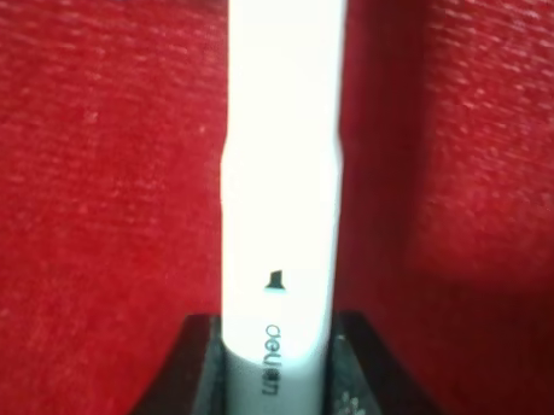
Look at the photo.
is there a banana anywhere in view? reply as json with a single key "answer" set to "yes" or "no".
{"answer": "no"}

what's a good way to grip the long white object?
close the fingers gently on its two long sides so it doesn't slip or twist.

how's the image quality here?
it's pretty soft and blurry, and the white object is overexposed in places.

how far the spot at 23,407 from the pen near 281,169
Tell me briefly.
The distance separating the spot at 23,407 and the pen near 281,169 is roughly 4.0 in.

